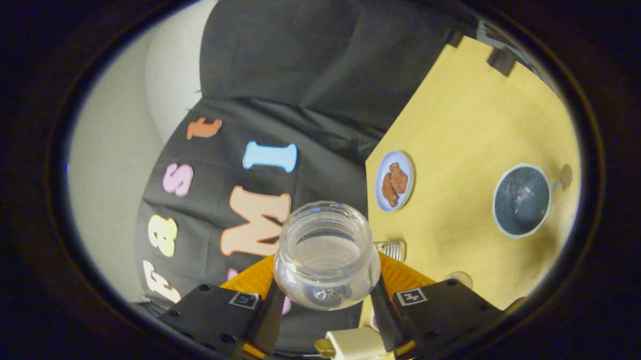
### Calculate the distance from the point at (x=240, y=189) to the point at (x=434, y=143). Give it in inches.
31 in

### At what distance from the camera does the point at (x=303, y=119) appear? Give it in inches.
42 in

### Taking the point at (x=249, y=286) as the closer one, how much farther is the point at (x=434, y=143)? Give it in inches.
11 in

### Taking 11 in as the threshold, is the point at (x=429, y=181) beyond it from the camera? Write 1 for yes and 0 for no.
1

### Roughly how much farther back than the point at (x=430, y=258) is the point at (x=240, y=189)? Give it in inches.
19 in

